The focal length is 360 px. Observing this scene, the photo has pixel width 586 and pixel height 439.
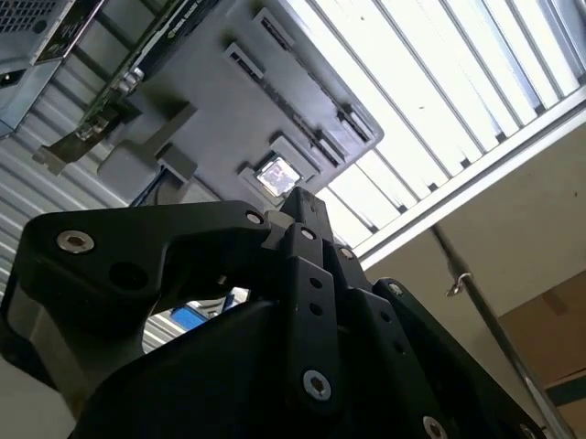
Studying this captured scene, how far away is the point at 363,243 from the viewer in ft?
1.397

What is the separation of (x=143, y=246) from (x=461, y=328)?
72.42 inches

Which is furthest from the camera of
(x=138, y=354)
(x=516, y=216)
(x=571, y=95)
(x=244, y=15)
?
(x=516, y=216)

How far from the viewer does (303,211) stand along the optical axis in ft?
0.447

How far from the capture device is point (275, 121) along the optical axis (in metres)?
0.343

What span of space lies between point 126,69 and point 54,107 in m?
0.146

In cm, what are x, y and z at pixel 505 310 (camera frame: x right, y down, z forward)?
(92.8, 39.9, 156.0)

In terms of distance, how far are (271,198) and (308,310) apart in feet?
0.994

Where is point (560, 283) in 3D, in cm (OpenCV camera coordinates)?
(110.9, 26.5, 148.0)

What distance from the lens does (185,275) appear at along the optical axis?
97 mm

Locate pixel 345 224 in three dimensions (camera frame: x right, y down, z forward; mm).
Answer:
(61, 6, 414)

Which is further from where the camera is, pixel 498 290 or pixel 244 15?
pixel 498 290

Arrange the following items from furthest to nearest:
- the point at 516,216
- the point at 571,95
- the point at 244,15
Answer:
the point at 516,216
the point at 571,95
the point at 244,15

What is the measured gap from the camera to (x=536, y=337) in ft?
4.732

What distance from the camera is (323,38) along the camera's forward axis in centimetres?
31.3

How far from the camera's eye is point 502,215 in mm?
1308

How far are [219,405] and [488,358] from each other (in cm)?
207.7

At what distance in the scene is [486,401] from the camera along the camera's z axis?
0.263ft

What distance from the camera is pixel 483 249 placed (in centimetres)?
138.8

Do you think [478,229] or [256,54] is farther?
[478,229]

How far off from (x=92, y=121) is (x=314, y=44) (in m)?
0.192

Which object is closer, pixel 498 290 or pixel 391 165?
pixel 391 165

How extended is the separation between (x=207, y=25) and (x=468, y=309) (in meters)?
1.635
